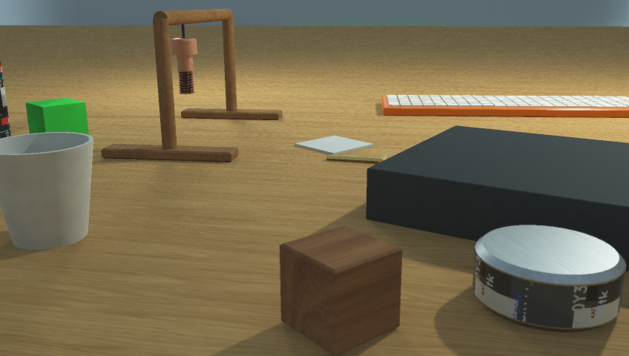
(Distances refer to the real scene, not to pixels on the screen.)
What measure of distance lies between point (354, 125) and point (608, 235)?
53.2cm

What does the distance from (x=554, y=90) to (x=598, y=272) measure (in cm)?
103.3

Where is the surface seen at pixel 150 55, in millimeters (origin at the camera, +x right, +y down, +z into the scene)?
(-591, -443, 2206)

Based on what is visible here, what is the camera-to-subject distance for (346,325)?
12.48 inches

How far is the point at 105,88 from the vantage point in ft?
4.386

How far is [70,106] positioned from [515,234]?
0.604m

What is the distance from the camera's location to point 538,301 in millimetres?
335

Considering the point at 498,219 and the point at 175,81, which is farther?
the point at 175,81

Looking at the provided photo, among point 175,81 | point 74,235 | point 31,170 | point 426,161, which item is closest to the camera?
point 31,170

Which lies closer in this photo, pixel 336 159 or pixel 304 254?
pixel 304 254

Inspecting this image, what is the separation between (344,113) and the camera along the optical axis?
40.01 inches

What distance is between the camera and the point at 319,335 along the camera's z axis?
12.75 inches

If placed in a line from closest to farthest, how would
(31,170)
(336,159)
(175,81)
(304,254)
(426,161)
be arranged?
(304,254), (31,170), (426,161), (336,159), (175,81)

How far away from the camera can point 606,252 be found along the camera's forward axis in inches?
14.15

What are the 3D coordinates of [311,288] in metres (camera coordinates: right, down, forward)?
(-0.002, 0.058, 0.322)

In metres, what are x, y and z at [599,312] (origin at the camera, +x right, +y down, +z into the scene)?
(0.157, 0.074, 0.336)

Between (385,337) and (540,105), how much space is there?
0.751 metres

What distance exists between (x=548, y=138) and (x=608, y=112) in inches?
16.75

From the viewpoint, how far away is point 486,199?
1.502 ft

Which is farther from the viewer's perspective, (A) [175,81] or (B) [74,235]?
(A) [175,81]

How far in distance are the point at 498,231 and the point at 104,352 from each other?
0.246 meters

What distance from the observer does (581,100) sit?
1.031 m

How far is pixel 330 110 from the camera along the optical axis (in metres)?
1.052
